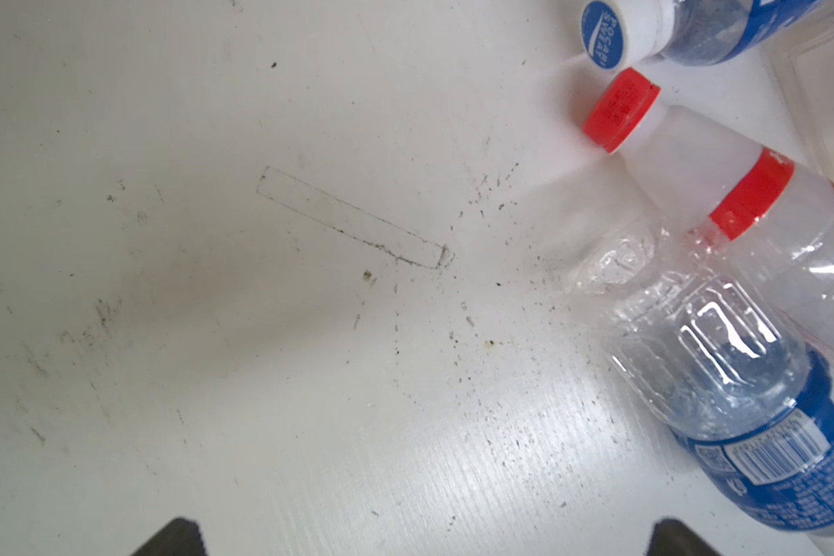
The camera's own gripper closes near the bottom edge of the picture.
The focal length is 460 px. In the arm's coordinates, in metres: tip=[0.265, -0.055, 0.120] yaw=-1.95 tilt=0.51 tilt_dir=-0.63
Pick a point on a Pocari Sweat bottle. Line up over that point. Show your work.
Pocari Sweat bottle: at (761, 411)
Going straight down, the gripper lands at: (393, 414)
Error right in the image: about 0.127 m
Error up in the image: about 0.010 m
Image right, in the arm's axes = (cos(yaw), sin(yaw)) = (cos(-1.95), sin(-1.95)) = (-0.370, -0.929)
Image up, in the arm's axes = (-sin(yaw), cos(yaw)) = (0.929, -0.370)
Move = error right * image right + error up * image up = 0.127 * (-0.370, -0.929) + 0.010 * (0.929, -0.370) = (-0.038, -0.122) m
Target = tip + move = (0.265, -0.055) + (-0.038, -0.122) = (0.227, -0.177) m
Distance to move = sqrt((-0.038)^2 + (-0.122)^2) = 0.128 m
Lined up before moving (within 0.02 m)? 0.128 >= 0.02, so no
